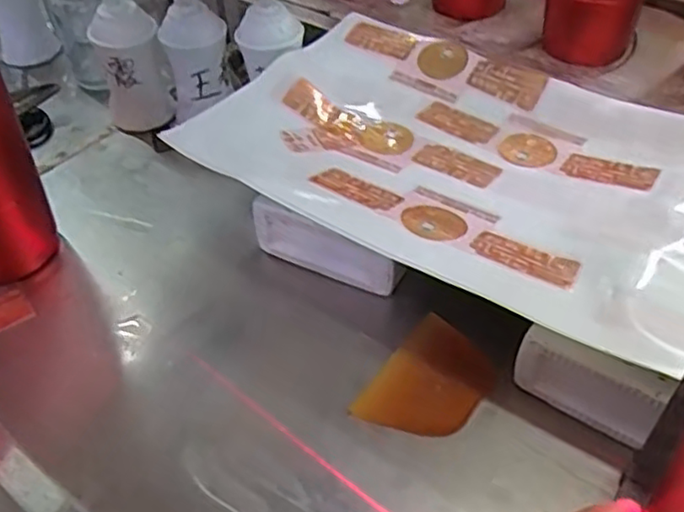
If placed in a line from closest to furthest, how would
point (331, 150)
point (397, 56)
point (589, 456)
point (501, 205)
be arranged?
1. point (589, 456)
2. point (501, 205)
3. point (331, 150)
4. point (397, 56)

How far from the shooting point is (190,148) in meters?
0.447

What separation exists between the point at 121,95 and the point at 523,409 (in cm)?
40.9

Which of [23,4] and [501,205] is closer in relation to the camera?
[501,205]

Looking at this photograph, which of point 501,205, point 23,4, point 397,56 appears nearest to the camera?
point 501,205

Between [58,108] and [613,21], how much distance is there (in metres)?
0.489

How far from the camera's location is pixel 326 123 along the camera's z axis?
1.654 ft

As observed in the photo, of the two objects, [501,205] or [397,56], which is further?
[397,56]

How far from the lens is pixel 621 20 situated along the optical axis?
0.565m

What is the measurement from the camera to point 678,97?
0.549m

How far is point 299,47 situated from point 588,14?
24.2cm

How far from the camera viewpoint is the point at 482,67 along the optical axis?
0.523m

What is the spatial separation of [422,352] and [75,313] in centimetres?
23.9

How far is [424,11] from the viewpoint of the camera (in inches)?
26.28

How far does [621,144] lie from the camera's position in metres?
0.465

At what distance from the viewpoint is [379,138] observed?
0.494 meters

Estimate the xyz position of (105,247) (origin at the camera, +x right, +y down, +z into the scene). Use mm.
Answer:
(-174, -7, 493)

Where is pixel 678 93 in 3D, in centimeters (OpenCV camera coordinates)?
(27.8, -13.5, 55.4)

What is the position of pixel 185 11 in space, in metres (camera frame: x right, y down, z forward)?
(-0.125, -0.195, 0.532)

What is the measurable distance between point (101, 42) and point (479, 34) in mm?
340

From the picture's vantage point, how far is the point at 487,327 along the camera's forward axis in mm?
408

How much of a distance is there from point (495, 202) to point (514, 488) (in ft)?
0.581

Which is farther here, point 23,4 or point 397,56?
point 23,4
